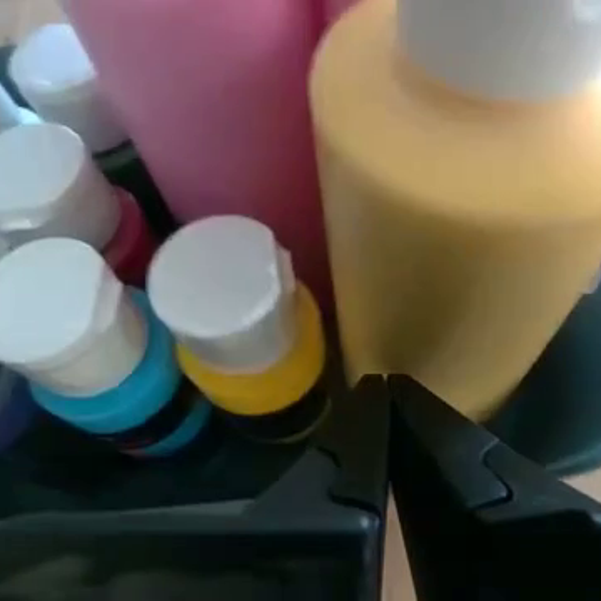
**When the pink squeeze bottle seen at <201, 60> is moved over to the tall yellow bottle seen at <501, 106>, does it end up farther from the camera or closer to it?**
Closer

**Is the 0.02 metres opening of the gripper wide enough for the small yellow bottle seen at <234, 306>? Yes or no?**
No

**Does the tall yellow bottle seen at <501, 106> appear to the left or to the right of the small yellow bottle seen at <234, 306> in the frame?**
Right

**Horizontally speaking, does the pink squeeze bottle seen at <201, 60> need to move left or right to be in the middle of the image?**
Right

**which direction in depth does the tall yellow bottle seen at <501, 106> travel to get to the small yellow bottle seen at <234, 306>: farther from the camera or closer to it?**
Farther

